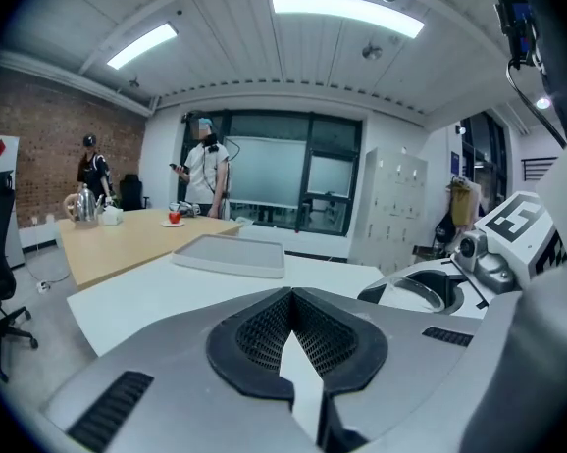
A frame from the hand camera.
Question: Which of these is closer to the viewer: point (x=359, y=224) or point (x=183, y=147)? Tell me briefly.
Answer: The nearer one is point (x=359, y=224).

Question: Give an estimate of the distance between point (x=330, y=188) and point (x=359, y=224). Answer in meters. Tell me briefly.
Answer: It's about 0.83 meters.

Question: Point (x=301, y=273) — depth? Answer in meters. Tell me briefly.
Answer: Looks like 0.50 meters.

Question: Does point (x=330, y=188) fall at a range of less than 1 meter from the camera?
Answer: No.

